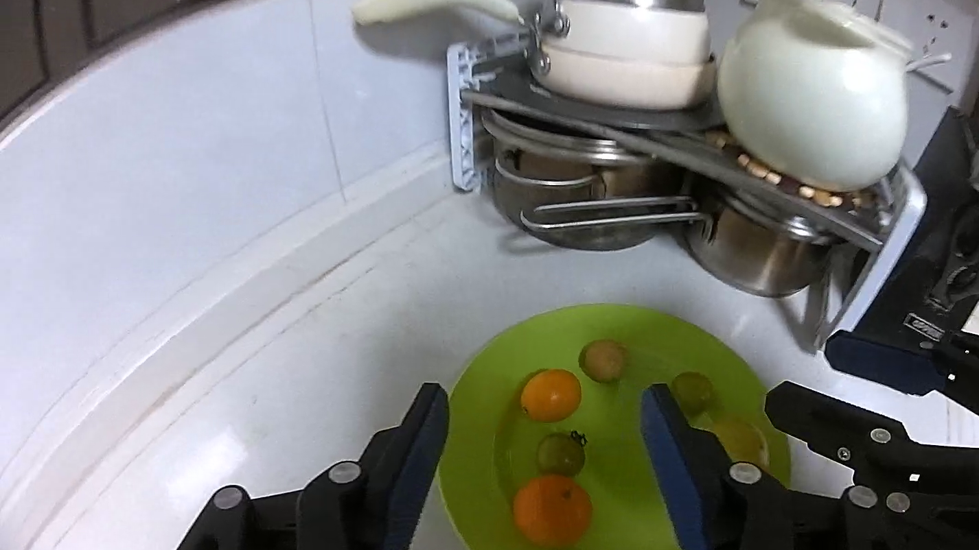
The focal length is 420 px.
Prompt: If someone pokes the left side of the brownish fruit at (603, 361) from the camera's perspective, does it slide farther or closer with respect to the white jug?
Response: Closer.

Prompt: Which direction, left or right from the camera's perspective, does the brownish fruit at (603, 361) travel if someone pushes it directly toward the white jug?
Response: Right.

